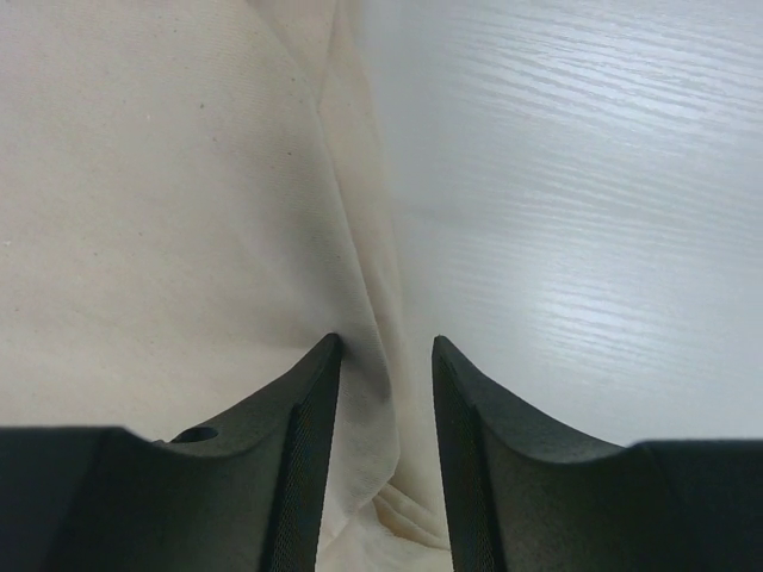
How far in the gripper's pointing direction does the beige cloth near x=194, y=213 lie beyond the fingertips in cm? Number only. 5.0
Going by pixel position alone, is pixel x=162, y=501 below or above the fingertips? below
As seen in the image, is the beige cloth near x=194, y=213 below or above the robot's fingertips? above
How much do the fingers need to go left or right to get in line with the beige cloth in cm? 7.1 to the left
